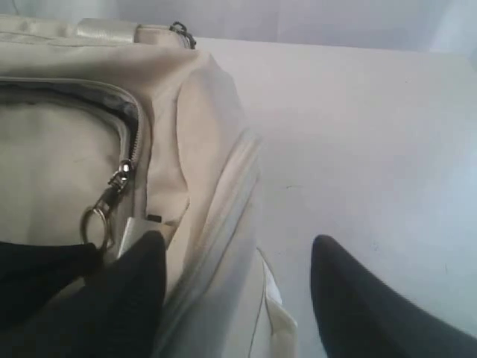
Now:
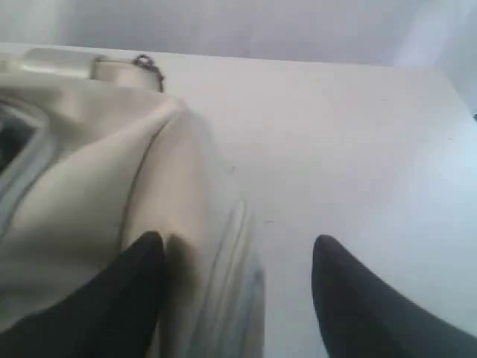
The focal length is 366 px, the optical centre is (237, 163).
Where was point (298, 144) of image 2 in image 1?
[319, 120]
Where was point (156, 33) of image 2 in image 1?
[190, 20]
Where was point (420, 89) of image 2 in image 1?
[444, 72]
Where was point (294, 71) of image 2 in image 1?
[319, 54]
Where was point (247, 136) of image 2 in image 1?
[271, 112]
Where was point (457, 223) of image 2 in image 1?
[471, 194]
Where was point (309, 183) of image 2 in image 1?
[328, 154]
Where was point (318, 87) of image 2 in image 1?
[342, 69]
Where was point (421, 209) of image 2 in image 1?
[436, 180]
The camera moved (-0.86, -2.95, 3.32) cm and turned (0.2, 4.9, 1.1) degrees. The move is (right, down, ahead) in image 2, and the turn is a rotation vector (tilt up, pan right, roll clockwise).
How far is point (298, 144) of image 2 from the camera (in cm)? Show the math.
In image 1: (319, 120)
Lens distortion: small
Without the rotation = (319, 120) rotated by (-0.2, -4.9, -1.1) degrees = (286, 121)
Shift in y = 121 − 144 = -23 px
Pixels from centre = 121 − 163 = -42 px
Depth = (focal length × move down − pixels from centre × move ahead) / shift = (366 × (-2.95) − (-42) × 3.32) / (-23) = (-1079.7 − (-139.44)) / (-23) = -940.26 / (-23) = 40.9 cm
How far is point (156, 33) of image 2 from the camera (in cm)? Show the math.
In image 1: (190, 20)
Lens distortion: small
Without the rotation = (190, 20) rotated by (-0.2, -4.9, -1.1) degrees = (155, 21)
Shift in y = 21 − 33 = -12 px
Pixels from centre = 21 − 163 = -142 px
Depth = (focal length × move down − pixels from centre × move ahead) / shift = (366 × (-2.95) − (-142) × 3.32) / (-12) = (-1079.7 − (-471.44)) / (-12) = -608.26 / (-12) = 50.7 cm
